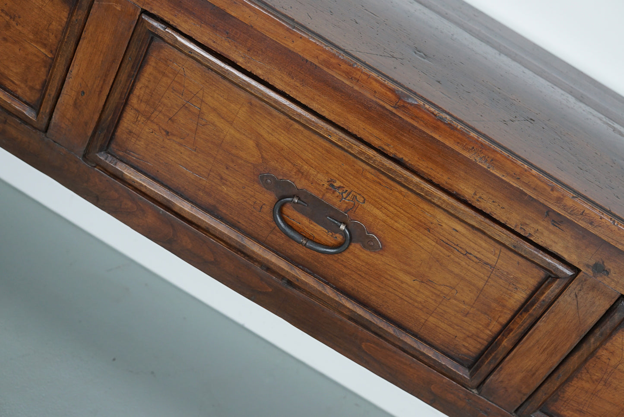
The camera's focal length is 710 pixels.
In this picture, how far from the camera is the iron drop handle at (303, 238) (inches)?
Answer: about 29.2 inches
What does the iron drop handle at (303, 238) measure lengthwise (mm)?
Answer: about 85 millimeters
